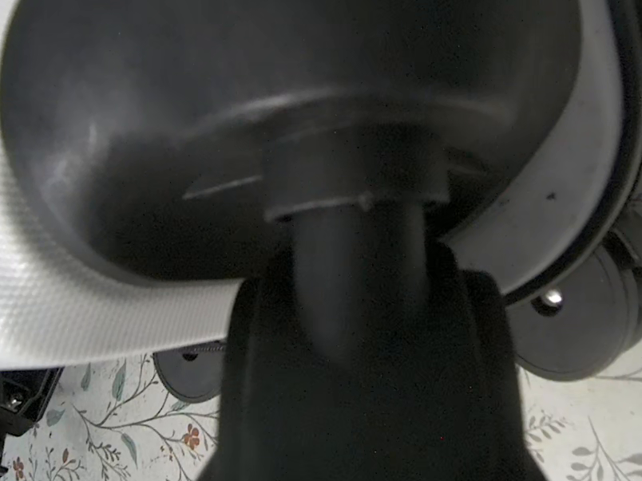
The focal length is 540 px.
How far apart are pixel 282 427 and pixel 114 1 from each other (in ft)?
0.181

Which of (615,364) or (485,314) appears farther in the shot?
(615,364)

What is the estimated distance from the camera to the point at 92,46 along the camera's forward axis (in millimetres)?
69

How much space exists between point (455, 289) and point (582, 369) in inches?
6.60

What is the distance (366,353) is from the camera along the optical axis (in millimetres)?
73

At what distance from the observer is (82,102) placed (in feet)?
0.236

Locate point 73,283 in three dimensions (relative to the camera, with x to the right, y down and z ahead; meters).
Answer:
(-0.040, 0.006, 0.095)

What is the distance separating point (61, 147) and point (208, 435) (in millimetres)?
331

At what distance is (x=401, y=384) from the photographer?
0.238 ft

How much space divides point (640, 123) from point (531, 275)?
0.037m

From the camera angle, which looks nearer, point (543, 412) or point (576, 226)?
point (576, 226)

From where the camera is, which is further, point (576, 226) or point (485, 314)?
point (576, 226)

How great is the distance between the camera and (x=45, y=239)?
3.59 inches

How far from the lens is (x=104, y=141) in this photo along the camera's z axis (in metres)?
0.072

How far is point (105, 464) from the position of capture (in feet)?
1.490

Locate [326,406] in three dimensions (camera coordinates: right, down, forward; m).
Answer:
(0.001, 0.020, 0.074)

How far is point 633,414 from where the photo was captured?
21.5 cm

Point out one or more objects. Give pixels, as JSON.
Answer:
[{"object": "black wheel leg", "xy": [358, 274]}]
